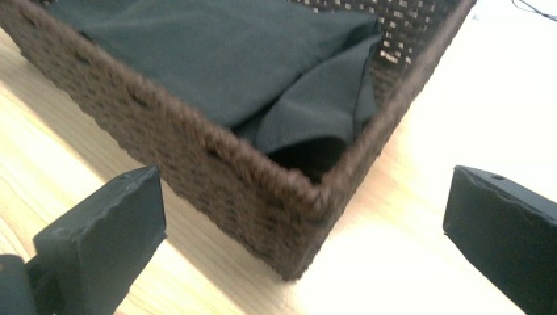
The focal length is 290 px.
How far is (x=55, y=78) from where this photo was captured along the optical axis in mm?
265

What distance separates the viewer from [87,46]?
154 millimetres

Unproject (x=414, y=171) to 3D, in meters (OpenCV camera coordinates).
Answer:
(0.119, 0.012, 0.249)

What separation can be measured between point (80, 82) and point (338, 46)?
20.9 cm

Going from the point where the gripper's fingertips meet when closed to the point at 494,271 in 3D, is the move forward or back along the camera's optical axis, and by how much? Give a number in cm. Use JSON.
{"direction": "back", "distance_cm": 4.0}

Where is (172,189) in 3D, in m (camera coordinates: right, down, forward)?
(-0.085, 0.026, 0.231)

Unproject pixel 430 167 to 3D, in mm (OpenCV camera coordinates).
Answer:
(134, 9, 251)

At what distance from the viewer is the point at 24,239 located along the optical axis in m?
0.210

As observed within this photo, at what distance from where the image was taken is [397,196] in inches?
9.28

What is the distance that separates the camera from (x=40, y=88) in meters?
0.295

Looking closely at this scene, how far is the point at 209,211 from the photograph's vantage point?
7.87 inches

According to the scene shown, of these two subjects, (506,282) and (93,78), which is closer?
(506,282)

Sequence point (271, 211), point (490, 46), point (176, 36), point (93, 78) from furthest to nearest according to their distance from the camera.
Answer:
1. point (490, 46)
2. point (176, 36)
3. point (93, 78)
4. point (271, 211)

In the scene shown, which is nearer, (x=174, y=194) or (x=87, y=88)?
(x=87, y=88)

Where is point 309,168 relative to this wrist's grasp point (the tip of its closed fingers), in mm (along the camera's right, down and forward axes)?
(16, 3, 118)

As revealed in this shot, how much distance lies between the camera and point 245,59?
0.259 m

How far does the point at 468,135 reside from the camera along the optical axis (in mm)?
271

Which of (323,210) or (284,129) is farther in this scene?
(284,129)

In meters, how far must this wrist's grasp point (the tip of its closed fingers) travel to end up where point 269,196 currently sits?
0.016

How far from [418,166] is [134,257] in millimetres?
242

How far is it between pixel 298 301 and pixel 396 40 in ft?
0.892

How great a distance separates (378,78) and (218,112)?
18.1 centimetres

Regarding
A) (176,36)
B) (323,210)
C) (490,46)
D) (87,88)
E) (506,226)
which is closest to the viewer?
(506,226)

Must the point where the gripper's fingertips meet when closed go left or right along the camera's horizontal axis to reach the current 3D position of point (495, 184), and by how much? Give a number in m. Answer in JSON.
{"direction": "right", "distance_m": 0.047}

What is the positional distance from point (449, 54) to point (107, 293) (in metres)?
0.395

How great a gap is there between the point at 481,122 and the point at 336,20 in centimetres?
17.4

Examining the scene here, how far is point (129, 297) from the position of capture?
0.191 meters
